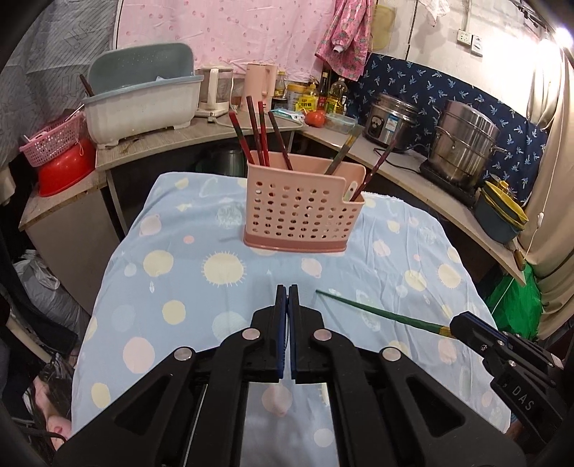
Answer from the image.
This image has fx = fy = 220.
Determine the distance from the blue patterned cloth at [427, 88] to the pink perforated utensil caddy at [297, 211]. Measure in inches. Just the number. Answer: 46.0
How wide is the pink perforated utensil caddy at [297, 211], so I know how far to open the claw? Measure in inches. Just the number. Answer: 7.0
From this vantage point, how far off is the blue patterned cloth at [427, 88]? Measure in inches. Just the number. Answer: 32.5
Depth estimate for the light-blue patterned cloth at [182, 281], please. Measure in inches. Just the number. Answer: 11.4
